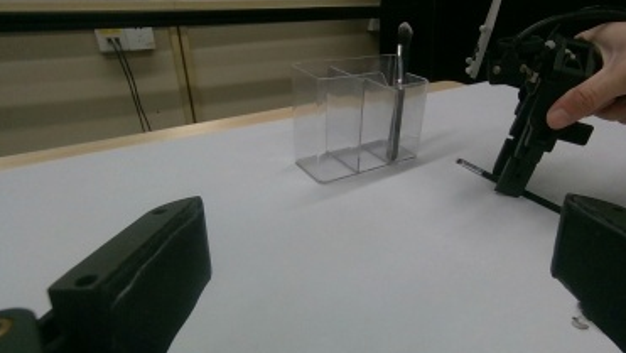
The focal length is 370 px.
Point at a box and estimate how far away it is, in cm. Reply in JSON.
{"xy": [350, 98], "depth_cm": 32.0}
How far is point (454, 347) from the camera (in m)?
0.201
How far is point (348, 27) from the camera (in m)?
1.806
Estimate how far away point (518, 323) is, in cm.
21.6
